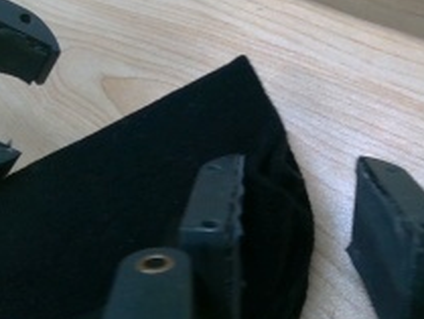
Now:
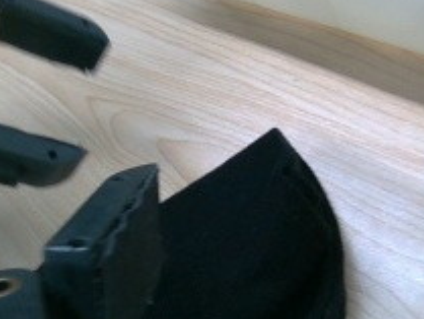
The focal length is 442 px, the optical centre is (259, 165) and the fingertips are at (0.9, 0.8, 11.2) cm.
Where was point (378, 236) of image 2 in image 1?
[337, 182]
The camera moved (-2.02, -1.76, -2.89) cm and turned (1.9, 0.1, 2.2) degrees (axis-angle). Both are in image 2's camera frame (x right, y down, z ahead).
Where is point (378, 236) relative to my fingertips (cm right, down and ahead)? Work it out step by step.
In image 1: (337, 182)
Lens distortion: small
Without the rotation = (337, 182) rotated by (-1.9, -0.1, -2.2) degrees = (337, 194)
Parallax in y = 194 - 236 = -42 px
Pixels from centre = 194 - 165 = 29 px
Depth = (focal length * move down - pixels from centre * move ahead) / parallax = (442 * (-1.76) - 29 * (-2.89)) / (-42) = (-777.92 - (-83.81)) / (-42) = -694.11 / (-42) = 16.5 cm
Right of the camera = (x - centre x) * depth / focal length = (378 - 259) * 16.5 / 442 = 4.4 cm
Down from the camera = (y - centre y) * depth / focal length = (236 - 165) * 16.5 / 442 = 2.7 cm
From the fingertips = (right, down, depth) - fingertips = (4.4, 2.7, 16.5) - (0.9, 0.8, 11.2) = (3.5, 1.9, 5.3) cm
Between the fingers? no
